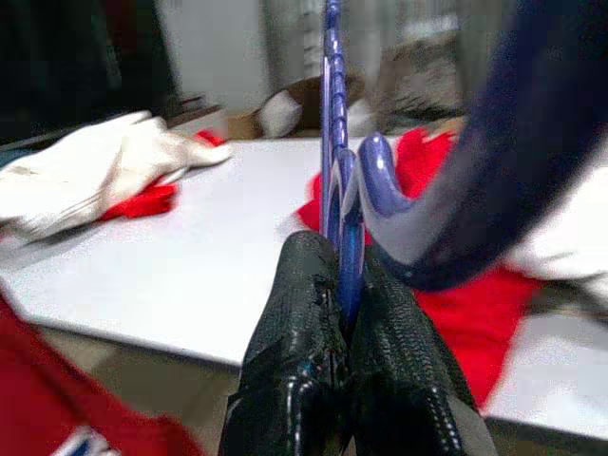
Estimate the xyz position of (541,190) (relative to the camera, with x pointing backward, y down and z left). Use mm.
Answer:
(-47, -4, -30)

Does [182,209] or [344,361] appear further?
[182,209]

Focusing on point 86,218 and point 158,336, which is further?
point 86,218

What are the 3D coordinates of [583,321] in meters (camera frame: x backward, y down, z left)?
(-0.275, 0.073, -0.204)

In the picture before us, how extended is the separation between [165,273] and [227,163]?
1.375 feet

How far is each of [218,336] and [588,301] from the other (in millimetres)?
290

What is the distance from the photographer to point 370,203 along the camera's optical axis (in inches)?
2.53

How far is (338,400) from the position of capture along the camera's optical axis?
57 millimetres

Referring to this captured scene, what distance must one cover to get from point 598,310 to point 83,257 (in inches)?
21.00

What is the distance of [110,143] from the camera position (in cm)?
65.0

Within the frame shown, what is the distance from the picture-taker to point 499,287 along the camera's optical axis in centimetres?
25.9

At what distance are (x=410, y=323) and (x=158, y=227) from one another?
52.6 centimetres

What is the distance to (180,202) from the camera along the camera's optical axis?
2.044ft

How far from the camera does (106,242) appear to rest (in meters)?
0.517

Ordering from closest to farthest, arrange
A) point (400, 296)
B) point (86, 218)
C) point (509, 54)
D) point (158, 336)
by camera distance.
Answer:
point (509, 54) < point (400, 296) < point (158, 336) < point (86, 218)

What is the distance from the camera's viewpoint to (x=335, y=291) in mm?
71

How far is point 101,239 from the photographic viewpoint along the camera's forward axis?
1.735 feet

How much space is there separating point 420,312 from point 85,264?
49.1 centimetres

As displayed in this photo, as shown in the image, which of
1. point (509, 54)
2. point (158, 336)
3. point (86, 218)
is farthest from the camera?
point (86, 218)

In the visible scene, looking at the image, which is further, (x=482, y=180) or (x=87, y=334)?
(x=87, y=334)

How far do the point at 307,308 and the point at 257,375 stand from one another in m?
0.013

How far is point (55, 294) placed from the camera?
1.358 ft

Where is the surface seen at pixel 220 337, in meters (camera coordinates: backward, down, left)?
(-0.317, 0.096, 0.066)
